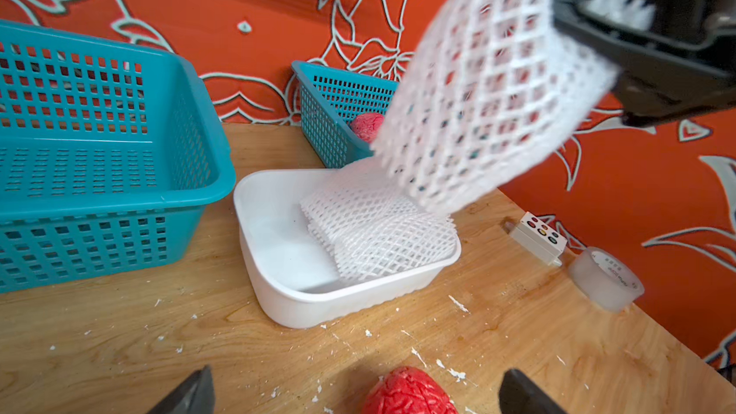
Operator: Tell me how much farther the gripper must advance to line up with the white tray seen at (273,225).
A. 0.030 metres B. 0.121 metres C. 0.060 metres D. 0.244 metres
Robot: D
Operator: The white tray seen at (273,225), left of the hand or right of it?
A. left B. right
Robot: A
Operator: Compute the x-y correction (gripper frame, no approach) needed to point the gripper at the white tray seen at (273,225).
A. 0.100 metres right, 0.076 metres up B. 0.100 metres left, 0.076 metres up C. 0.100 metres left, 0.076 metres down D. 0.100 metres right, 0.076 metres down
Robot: C
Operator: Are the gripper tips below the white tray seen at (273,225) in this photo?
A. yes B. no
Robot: A
